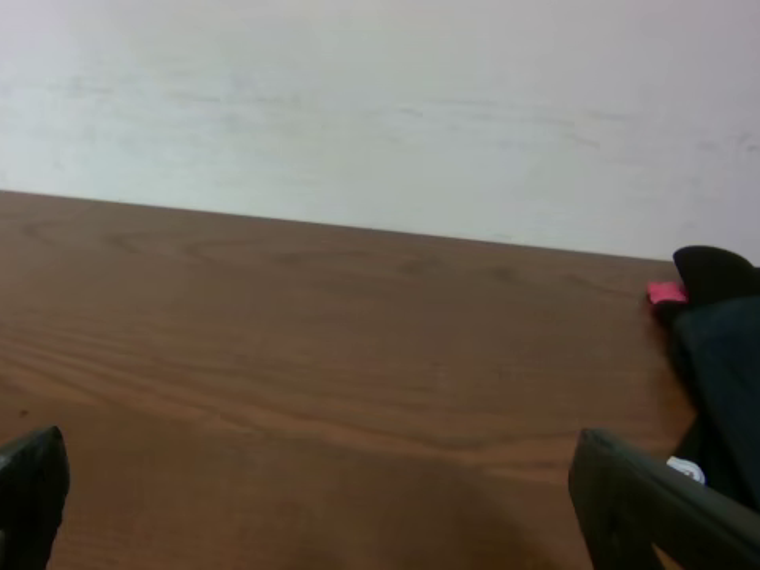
- The navy garment seen at x=749, y=339 on the left side of the tool? Reply YES or NO.
- NO
